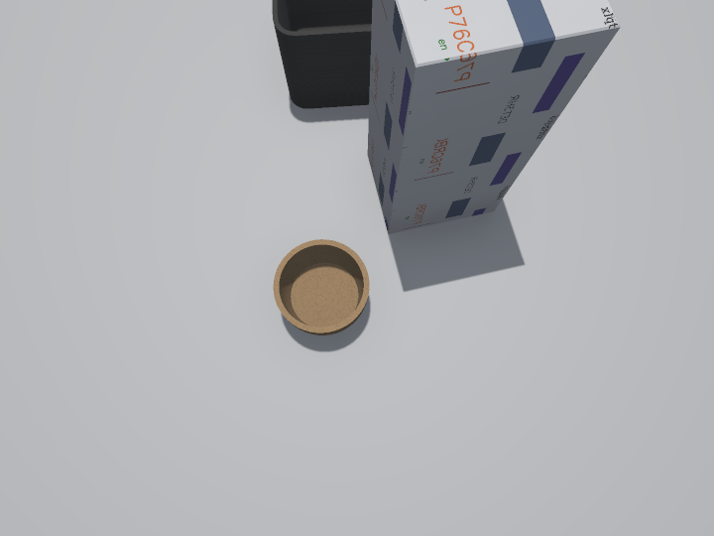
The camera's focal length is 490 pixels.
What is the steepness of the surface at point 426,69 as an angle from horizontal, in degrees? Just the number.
89
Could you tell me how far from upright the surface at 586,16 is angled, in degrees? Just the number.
90
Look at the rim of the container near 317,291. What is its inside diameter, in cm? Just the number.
5.7
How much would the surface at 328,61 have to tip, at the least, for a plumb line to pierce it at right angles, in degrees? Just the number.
90
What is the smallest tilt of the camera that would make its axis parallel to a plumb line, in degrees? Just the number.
16
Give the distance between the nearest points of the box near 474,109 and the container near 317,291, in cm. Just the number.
3.5
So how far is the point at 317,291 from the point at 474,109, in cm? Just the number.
17.9
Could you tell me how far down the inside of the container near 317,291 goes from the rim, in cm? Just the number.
3.1
